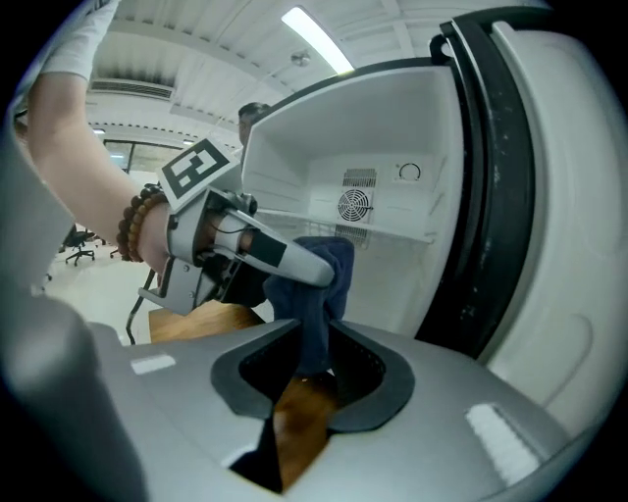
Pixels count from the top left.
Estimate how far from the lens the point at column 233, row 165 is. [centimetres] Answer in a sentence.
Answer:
The depth of the point at column 233, row 165 is 9.8 centimetres.
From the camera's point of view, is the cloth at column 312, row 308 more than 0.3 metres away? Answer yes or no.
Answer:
no
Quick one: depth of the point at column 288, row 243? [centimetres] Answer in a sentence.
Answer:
Looking through the camera, the point at column 288, row 243 is about 10.8 centimetres away.
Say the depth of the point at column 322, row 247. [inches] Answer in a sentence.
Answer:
From where the picture was taken, the point at column 322, row 247 is about 5.4 inches away.
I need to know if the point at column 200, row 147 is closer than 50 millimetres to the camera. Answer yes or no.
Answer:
no
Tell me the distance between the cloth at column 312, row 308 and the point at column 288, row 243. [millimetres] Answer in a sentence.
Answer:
The direct distance between the cloth at column 312, row 308 and the point at column 288, row 243 works out to 56 millimetres.
